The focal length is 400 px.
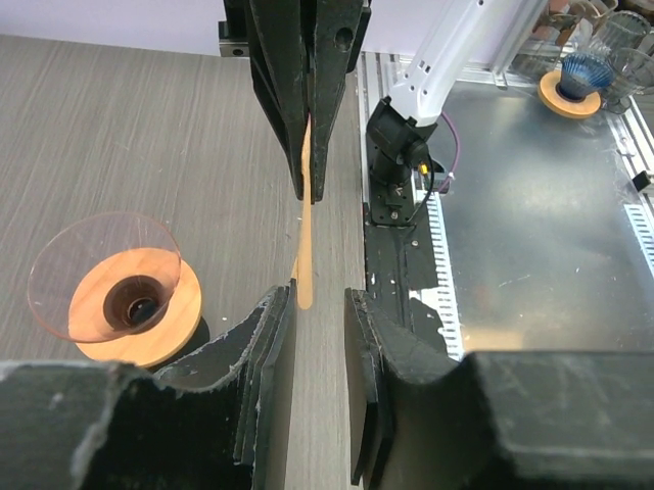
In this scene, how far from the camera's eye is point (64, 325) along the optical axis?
1.049ft

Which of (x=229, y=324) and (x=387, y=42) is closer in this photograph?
(x=229, y=324)

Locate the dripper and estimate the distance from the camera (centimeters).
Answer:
[115, 307], 38.0 centimeters

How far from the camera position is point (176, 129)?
0.666m

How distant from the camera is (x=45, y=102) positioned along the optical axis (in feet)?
2.166

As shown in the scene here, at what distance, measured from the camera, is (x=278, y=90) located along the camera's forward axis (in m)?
0.183

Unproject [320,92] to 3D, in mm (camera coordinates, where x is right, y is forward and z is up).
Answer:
(-4, 184, 71)

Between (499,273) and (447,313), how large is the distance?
0.114 m

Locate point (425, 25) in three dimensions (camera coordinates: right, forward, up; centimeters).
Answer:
(18.8, 76.5, 42.7)

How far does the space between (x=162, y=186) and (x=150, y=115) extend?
15.1 centimetres

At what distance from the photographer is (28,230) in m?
0.551

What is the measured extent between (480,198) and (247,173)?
385mm

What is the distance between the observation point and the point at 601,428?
0.101ft

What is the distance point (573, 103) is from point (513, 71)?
140 millimetres

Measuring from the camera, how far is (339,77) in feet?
0.599

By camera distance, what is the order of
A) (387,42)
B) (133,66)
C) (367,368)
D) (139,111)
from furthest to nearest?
(387,42) → (133,66) → (139,111) → (367,368)

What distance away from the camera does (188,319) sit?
1.239 ft

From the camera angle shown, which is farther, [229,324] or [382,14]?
[382,14]
